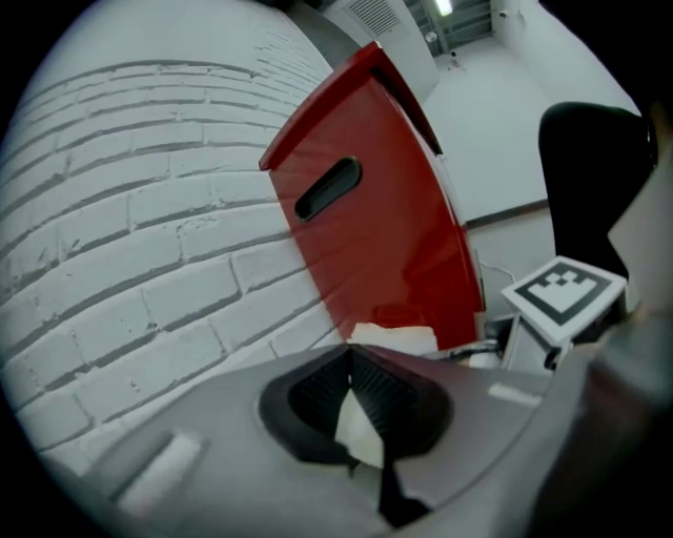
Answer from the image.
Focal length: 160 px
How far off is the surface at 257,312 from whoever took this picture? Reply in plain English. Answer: Around 0.204 meters.
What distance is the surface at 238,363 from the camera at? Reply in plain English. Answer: It's 0.170 meters away.
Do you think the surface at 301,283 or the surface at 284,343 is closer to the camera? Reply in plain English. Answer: The surface at 284,343 is closer to the camera.
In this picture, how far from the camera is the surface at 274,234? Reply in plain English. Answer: 0.243 meters or so.
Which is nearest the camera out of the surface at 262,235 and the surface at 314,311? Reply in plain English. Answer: That would be the surface at 262,235.
